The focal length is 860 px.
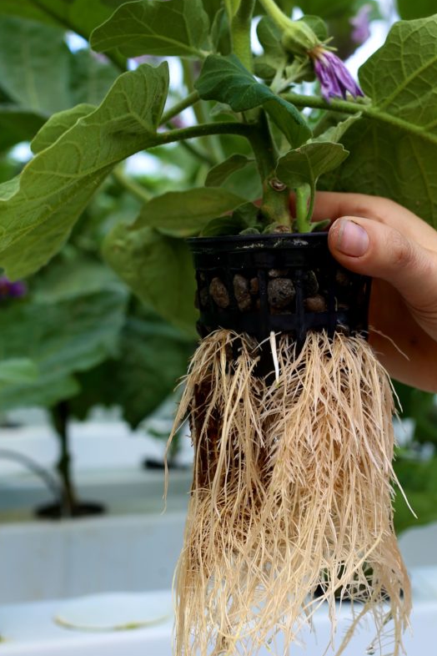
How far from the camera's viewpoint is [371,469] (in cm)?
33

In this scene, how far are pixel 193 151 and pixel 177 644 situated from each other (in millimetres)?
402

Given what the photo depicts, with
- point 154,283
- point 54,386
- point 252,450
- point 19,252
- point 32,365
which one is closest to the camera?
point 252,450

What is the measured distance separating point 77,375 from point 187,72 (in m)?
0.44

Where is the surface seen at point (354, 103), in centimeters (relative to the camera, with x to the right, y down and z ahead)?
(6, -9, 36)

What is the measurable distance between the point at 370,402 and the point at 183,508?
2.01ft

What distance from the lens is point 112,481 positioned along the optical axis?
1.07m

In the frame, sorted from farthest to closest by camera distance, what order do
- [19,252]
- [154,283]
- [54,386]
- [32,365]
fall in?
1. [54,386]
2. [32,365]
3. [154,283]
4. [19,252]

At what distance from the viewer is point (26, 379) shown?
633 mm

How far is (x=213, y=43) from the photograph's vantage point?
38 cm

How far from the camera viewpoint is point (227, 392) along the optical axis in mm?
318

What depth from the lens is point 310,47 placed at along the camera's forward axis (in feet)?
1.13

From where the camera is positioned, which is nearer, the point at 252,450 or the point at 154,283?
the point at 252,450

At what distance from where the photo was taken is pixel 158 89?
322 millimetres

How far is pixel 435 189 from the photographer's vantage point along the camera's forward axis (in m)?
0.38

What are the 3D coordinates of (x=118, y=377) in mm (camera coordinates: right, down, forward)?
(-108, 53, 925)

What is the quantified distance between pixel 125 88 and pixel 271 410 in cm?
13

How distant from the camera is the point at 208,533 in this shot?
0.33 meters

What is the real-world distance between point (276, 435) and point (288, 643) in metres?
0.07

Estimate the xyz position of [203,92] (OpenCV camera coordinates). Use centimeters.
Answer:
(-1, -9, 32)

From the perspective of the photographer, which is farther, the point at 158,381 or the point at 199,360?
the point at 158,381

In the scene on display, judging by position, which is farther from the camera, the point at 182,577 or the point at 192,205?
the point at 192,205

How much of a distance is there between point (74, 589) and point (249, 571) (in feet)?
1.97
